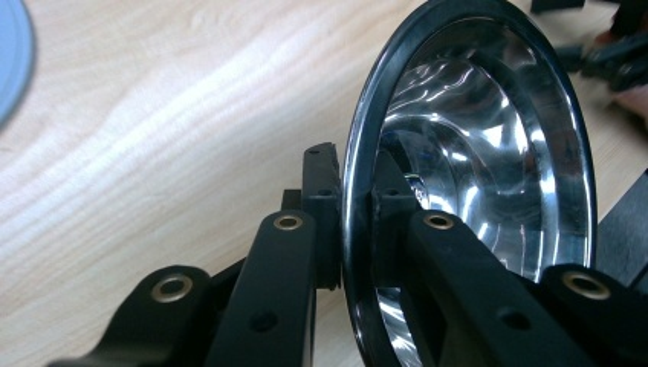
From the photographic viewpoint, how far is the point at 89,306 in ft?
0.529

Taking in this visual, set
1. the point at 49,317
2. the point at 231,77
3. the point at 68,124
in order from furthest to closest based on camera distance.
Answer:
the point at 231,77
the point at 68,124
the point at 49,317

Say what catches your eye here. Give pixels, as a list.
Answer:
- bowl (474,153)

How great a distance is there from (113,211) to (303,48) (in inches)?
6.12

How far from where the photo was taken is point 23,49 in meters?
0.180

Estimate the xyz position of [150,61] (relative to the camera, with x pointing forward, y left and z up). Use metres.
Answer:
(0.199, 0.105, 0.073)

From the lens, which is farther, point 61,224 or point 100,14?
point 100,14

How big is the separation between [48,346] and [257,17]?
219 mm

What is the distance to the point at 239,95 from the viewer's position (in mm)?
208

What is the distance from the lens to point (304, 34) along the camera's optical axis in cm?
23.3

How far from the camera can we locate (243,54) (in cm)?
21.6

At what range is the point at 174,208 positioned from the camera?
18.2 centimetres

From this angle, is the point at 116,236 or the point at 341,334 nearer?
the point at 116,236

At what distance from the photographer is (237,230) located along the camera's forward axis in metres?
0.188

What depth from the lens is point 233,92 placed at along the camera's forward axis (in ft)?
0.682

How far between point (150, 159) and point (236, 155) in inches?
1.84

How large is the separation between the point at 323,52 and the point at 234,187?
11.4 centimetres

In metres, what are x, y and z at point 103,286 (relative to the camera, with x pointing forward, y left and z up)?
(0.164, 0.111, -0.051)
